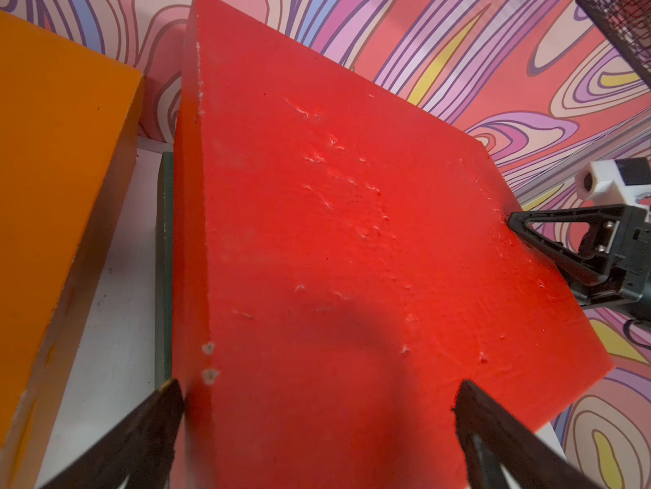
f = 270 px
Operator: Based on this photo, what's the distance between the orange shoebox near (7, 212) and the surface at (477, 103)? A rough figure will do. Write numbers in words.
Robot: fifty-eight centimetres
Operator: Can you tell me which is farther away, the surface at (328, 421) or the orange shoebox near (7, 212)?
Robot: the orange shoebox near (7, 212)
Operator: Give me the depth of the surface at (582, 22). A rough figure will do. Write numbers in words.
Robot: thirty-eight centimetres
Operator: How far away does the surface at (477, 103) sit from the point where this was shot? A rough figure will do. Write numbers in words.
Robot: forty-six centimetres
